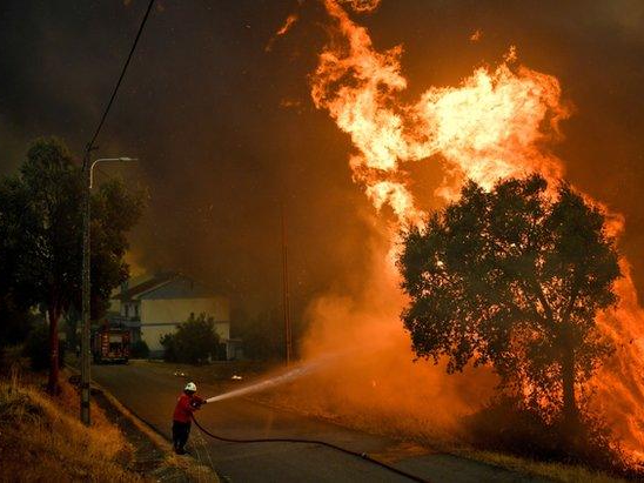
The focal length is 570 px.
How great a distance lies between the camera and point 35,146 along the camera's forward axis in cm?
2537

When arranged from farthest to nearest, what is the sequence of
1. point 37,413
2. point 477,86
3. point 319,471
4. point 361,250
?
point 361,250, point 477,86, point 37,413, point 319,471

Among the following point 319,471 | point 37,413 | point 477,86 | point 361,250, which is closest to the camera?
point 319,471

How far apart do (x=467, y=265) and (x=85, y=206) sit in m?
12.6

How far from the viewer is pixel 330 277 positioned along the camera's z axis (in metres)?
45.3

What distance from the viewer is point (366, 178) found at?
89.4 ft

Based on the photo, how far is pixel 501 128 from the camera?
79.0 ft

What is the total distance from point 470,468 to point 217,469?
604cm

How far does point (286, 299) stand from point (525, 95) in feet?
59.6

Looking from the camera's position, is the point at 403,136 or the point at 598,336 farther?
the point at 403,136

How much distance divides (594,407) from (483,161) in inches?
420

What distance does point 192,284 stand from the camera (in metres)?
69.9

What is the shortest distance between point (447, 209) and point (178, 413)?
10.4 metres

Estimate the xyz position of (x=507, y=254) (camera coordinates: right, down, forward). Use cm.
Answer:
(576, 40, 1762)

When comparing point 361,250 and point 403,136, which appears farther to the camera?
point 361,250

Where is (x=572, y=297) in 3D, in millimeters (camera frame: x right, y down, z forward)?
(7541, 1694, 16988)

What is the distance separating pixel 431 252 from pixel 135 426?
1235 centimetres

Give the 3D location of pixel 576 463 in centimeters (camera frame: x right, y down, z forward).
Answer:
(674, 589, 1498)

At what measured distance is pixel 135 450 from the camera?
16455 mm

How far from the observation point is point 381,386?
28.7 metres

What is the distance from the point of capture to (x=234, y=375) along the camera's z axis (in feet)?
131

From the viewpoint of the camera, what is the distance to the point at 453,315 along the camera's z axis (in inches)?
700
